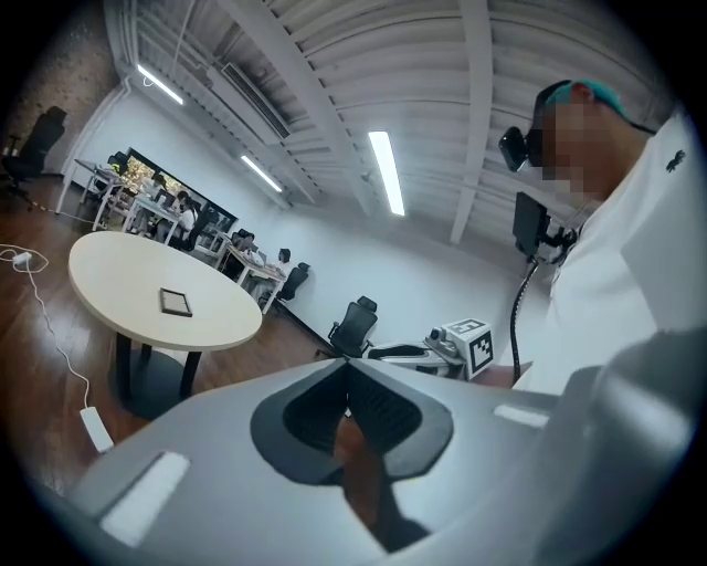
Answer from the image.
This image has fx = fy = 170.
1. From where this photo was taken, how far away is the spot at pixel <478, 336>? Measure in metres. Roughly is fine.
Around 0.20 metres.
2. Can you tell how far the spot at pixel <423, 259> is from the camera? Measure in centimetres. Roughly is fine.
It's 234 centimetres away.
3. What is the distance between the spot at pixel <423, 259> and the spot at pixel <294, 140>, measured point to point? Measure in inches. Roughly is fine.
That's roughly 105 inches.
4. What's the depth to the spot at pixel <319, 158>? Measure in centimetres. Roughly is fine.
Estimated at 225 centimetres.
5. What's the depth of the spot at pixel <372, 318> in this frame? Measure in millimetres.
Close to 2257 millimetres.
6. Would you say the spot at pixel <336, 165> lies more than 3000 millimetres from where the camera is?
no
